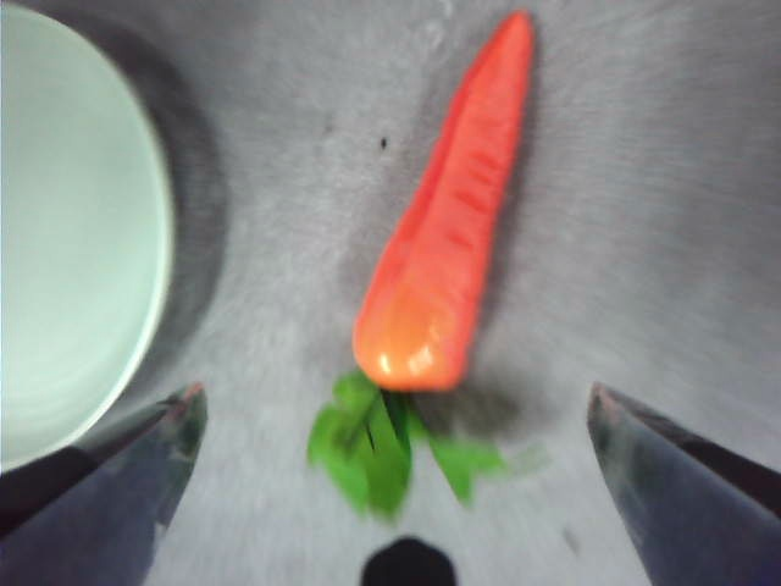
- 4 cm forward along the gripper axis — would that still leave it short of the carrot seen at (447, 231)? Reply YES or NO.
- YES.
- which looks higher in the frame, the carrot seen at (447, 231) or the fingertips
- The carrot seen at (447, 231).
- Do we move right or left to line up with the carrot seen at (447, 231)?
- Right.
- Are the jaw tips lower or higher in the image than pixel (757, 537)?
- Higher.
